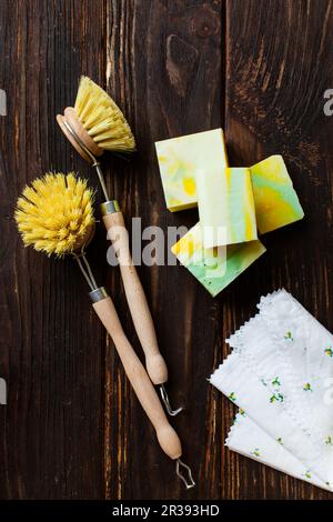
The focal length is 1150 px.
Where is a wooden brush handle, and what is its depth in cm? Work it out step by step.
Position in the image: (137, 299)
Endpoints: (112, 214), (161, 383)
Size in the image = sqrt((161 - 112)^2 + (383 - 214)^2) = 176 px
True size ≈ 12.8 cm
Distance = focal length * true size / size in the image = 1150 * 12.8 / 176 = 83.6 cm
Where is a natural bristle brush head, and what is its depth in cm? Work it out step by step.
Position in the image: (96, 122)
Endpoints: (77, 96), (118, 152)
Size in the image = sqrt((118 - 77)^2 + (152 - 96)^2) = 69 px
True size ≈ 5.1 cm
Distance = focal length * true size / size in the image = 1150 * 5.1 / 69 = 85.0 cm
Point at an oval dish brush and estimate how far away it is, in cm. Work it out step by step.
Position in the image: (90, 143)
Endpoints: (83, 77), (170, 413)
Size in the image = sqrt((170 - 83)^2 + (413 - 77)^2) = 347 px
True size ≈ 25.2 cm
Distance = focal length * true size / size in the image = 1150 * 25.2 / 347 = 83.5 cm
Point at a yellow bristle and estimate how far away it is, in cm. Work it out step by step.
Position in the image: (56, 213)
Endpoints: (39, 250), (73, 173)
Size in the image = sqrt((73 - 39)^2 + (250 - 173)^2) = 84 px
True size ≈ 6.0 cm
Distance = focal length * true size / size in the image = 1150 * 6.0 / 84 = 82.1 cm
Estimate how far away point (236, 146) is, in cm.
85.6
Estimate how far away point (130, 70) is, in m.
0.862
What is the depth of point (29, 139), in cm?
86.4
